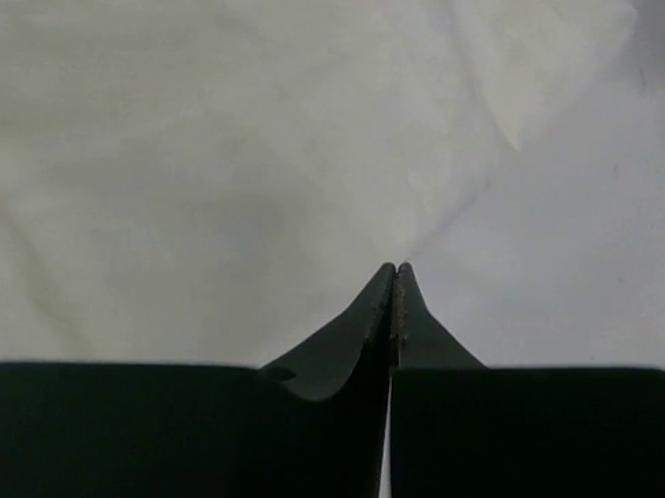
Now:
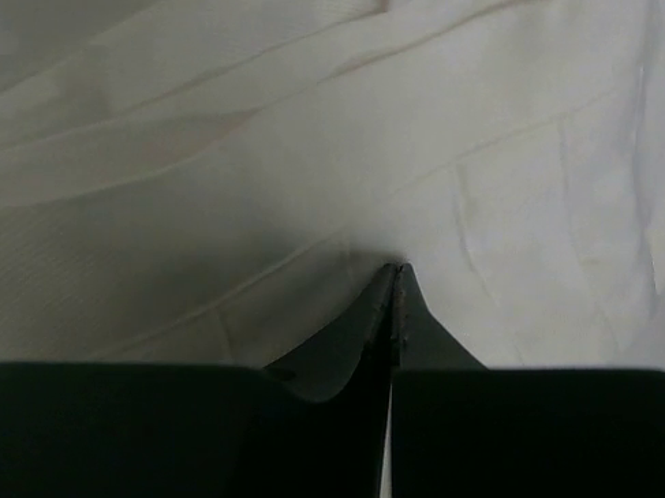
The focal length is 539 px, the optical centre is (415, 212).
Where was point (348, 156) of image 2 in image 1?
[278, 37]
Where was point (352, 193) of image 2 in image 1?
[281, 56]
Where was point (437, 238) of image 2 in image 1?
[336, 95]
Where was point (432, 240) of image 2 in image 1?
[332, 96]
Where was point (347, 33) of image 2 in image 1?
out of view
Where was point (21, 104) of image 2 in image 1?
out of view
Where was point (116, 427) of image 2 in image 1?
on the gripper
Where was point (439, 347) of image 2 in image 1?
on the gripper
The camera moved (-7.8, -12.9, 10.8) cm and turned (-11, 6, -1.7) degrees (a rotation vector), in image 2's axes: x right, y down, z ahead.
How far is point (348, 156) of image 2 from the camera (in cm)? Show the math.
Same point in image 1: (278, 37)
Lens distortion: small
Without the rotation = (278, 37) rotated by (11, -6, 1.7) degrees = (208, -101)
Parallax in y = -101 - 156 = -257 px
Pixels from centre = -101 - 212 = -313 px
Depth = (focal length * move down - pixels from centre * move ahead) / parallax = (539 * (-12.9) - (-313) * 10.8) / (-257) = (-6953.1 - (-3380.4)) / (-257) = -3572.7 / (-257) = 13.9 cm
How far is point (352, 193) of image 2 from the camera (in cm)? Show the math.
Same point in image 1: (281, 56)
Lens distortion: small
Without the rotation = (281, 56) rotated by (11, -6, 1.7) degrees = (212, -78)
Parallax in y = -78 - 193 = -271 px
Pixels from centre = -78 - 212 = -290 px
Depth = (focal length * move down - pixels from centre * move ahead) / parallax = (539 * (-12.9) - (-290) * 10.8) / (-271) = (-6953.1 - (-3132)) / (-271) = -3821.1 / (-271) = 14.1 cm
